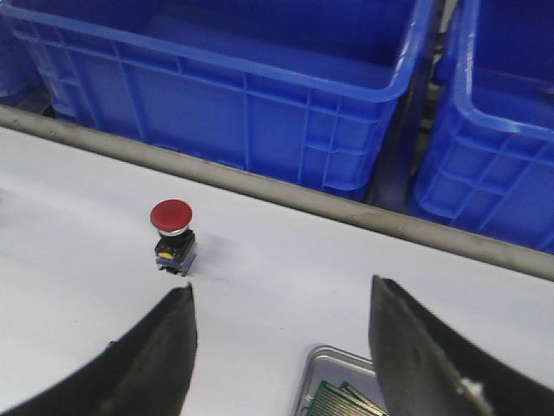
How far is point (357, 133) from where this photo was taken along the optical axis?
408mm

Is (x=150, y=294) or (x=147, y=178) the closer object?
(x=150, y=294)

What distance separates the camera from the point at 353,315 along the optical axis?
0.417m

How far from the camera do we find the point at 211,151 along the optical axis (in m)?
0.507

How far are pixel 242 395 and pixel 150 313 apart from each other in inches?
11.79

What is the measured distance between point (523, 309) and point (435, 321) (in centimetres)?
41.3

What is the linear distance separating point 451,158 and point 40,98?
0.527 m

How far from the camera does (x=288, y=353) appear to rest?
388 mm

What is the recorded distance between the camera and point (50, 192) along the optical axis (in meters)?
0.507

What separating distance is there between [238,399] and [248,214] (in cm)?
20.7

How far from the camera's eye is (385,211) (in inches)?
18.56

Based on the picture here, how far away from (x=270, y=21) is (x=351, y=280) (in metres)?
0.447

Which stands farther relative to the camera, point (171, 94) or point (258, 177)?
point (258, 177)

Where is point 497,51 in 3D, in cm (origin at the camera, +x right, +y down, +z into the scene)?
(30.7, -20.8, 60.6)

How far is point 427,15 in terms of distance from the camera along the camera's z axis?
436 millimetres

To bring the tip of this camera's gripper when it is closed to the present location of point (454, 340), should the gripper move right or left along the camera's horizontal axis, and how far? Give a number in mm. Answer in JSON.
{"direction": "right", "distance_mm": 33}

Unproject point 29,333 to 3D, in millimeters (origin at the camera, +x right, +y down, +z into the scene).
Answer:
(-227, 121, 387)

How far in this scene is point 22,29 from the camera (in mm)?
453

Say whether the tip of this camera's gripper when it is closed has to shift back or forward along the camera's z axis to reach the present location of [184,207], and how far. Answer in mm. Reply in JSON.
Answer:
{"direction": "forward", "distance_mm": 285}

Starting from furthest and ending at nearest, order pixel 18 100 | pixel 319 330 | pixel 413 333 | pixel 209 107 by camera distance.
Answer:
pixel 18 100
pixel 209 107
pixel 319 330
pixel 413 333

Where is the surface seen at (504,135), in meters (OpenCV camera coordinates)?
(0.187, -0.053, 0.356)

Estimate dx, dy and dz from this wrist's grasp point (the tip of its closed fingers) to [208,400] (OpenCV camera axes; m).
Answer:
(-0.061, 0.136, 0.238)

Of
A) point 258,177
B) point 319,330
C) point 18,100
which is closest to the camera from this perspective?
point 319,330

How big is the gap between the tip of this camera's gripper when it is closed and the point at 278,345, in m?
0.294

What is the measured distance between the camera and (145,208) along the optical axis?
1.634 feet

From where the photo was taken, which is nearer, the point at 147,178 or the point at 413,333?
the point at 413,333

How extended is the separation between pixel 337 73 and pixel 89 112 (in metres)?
0.341
